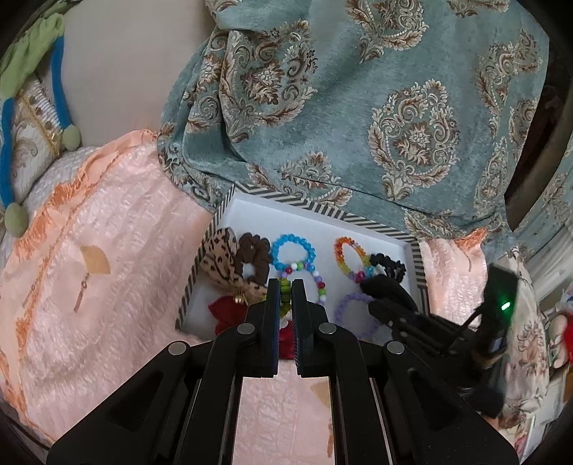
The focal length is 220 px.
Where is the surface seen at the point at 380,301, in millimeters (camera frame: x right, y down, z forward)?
(106, 73, 216)

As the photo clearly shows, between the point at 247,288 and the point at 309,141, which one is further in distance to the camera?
the point at 309,141

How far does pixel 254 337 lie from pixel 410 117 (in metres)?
0.429

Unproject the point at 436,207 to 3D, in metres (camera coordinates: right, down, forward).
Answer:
(0.338, -0.060, 0.401)

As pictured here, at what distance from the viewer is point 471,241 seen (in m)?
0.407

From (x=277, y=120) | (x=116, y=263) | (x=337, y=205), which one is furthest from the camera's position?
(x=337, y=205)

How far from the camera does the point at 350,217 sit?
34.1 cm

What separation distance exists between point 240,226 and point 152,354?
0.697ft

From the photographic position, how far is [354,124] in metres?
0.335

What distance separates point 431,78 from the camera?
0.268m

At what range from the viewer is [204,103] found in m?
0.291

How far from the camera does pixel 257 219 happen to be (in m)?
0.331

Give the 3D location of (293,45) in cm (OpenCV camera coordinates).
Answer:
(1.6, -32.4, 27.5)

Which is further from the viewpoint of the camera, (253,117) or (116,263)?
(253,117)

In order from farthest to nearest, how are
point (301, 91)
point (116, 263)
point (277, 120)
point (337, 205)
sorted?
point (337, 205), point (277, 120), point (301, 91), point (116, 263)

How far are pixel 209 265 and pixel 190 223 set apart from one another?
0.103m

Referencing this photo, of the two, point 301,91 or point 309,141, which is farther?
point 309,141

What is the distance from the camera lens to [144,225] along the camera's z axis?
0.281 m

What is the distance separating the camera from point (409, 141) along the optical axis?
342 millimetres

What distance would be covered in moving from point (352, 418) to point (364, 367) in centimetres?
2.0

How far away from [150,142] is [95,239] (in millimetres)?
224

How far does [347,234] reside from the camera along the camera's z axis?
0.353 meters

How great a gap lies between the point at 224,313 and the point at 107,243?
210 millimetres
